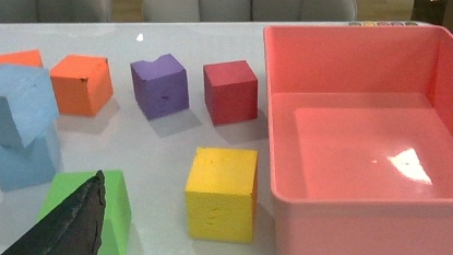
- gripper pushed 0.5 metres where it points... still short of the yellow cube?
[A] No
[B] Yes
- [A]
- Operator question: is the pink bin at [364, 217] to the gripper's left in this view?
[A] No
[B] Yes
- [A]
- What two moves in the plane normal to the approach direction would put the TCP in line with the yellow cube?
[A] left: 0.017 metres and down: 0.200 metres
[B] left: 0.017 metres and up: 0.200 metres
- [A]
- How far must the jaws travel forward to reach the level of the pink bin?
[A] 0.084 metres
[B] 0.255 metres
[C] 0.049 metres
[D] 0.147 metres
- [D]
